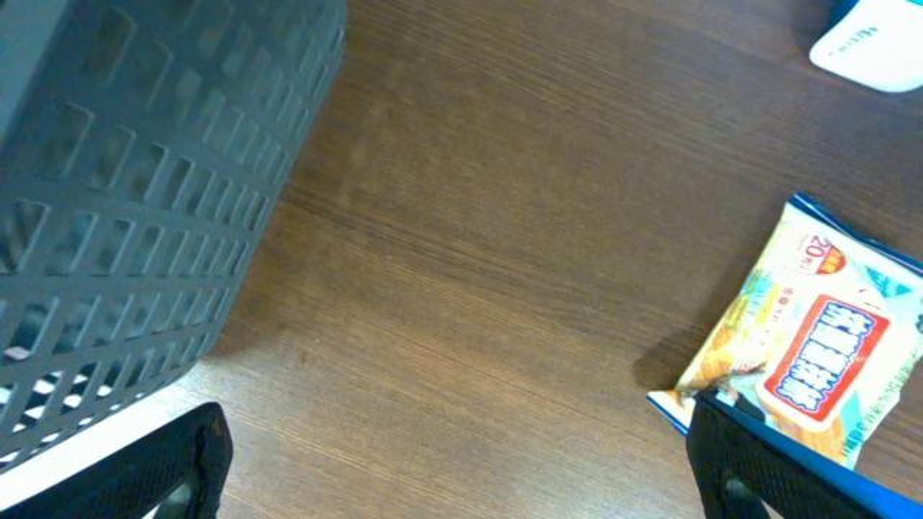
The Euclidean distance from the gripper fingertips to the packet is 38.0cm.
